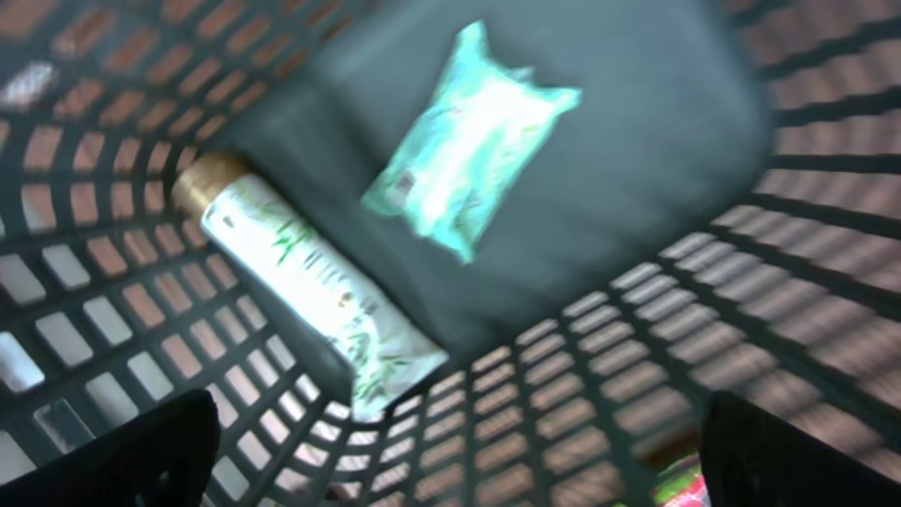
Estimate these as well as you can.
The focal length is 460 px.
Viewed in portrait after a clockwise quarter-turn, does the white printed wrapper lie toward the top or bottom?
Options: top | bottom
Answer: top
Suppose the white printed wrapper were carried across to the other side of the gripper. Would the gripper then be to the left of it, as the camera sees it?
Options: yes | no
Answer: yes
